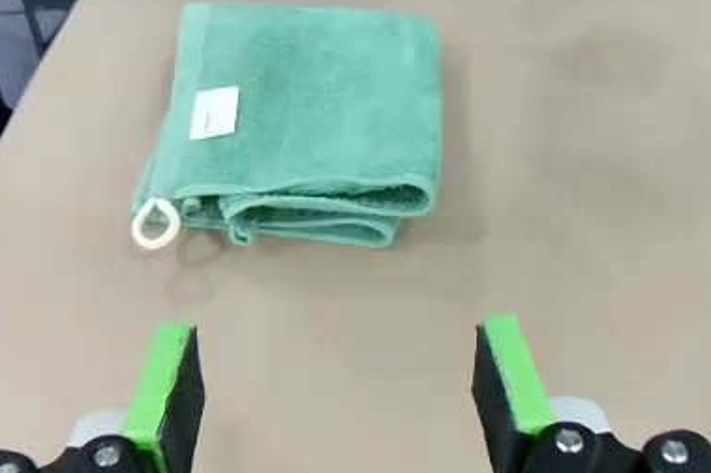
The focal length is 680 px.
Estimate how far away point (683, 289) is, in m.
0.373
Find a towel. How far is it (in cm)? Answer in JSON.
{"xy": [304, 128], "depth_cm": 40.8}
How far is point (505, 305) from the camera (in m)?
0.376
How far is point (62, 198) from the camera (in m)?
0.428
